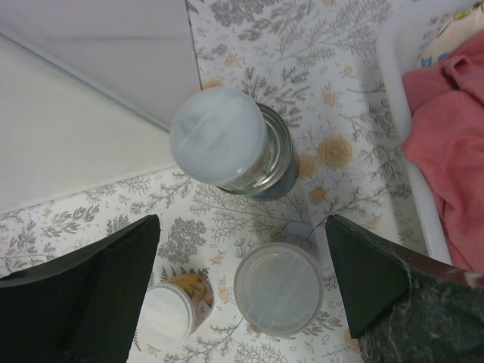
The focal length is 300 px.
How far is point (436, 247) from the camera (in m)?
0.223
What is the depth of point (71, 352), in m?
0.077
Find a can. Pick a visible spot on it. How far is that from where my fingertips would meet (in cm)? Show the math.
Where the fingertips would meet: at (243, 222), depth ≈ 14.9 cm
Can: at (177, 304), depth ≈ 30.1 cm
Forward = object depth − fingertip depth = 30.1 − 14.9 = 15.2 cm
Right of the fingertips ≈ -6.8 cm
Down from the fingertips ≈ 10.3 cm
Total distance = √(forward² + right² + down²) = √(15.2² + (-6.8)² + 10.3²) = 19.6 cm
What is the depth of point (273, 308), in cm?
21.2
